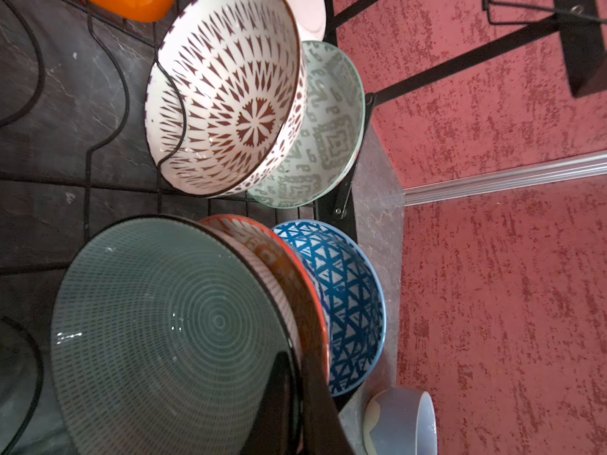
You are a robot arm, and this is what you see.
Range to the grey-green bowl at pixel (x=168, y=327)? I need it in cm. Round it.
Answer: approx. 13 centimeters
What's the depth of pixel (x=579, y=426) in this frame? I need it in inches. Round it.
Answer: approx. 16 inches
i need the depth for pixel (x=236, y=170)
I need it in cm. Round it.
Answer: approx. 17 centimeters
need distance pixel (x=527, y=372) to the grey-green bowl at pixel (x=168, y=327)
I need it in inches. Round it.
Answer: approx. 23 inches
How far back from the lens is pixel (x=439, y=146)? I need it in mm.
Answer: approx. 604 millimeters
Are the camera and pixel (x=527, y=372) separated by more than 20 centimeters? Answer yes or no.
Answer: yes
